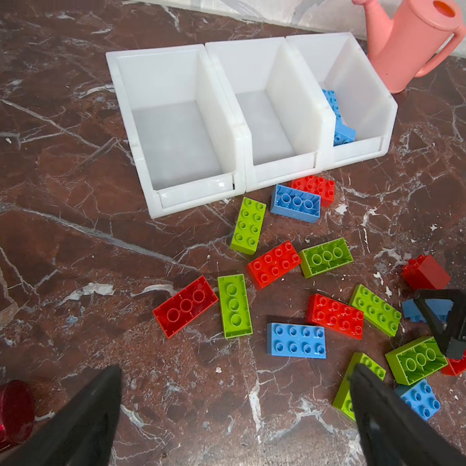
### If the blue lego seen at 292,340 were pushed toward the right edge of the photo, would it get horizontally farther from the red lego seen at 176,313?
[a] no [b] yes
[b]

### Seen from the camera, which direction should I sweep my arm to get from the blue lego seen at 292,340 over to the red lego seen at 176,313: right or left?
[a] right [b] left
[b]

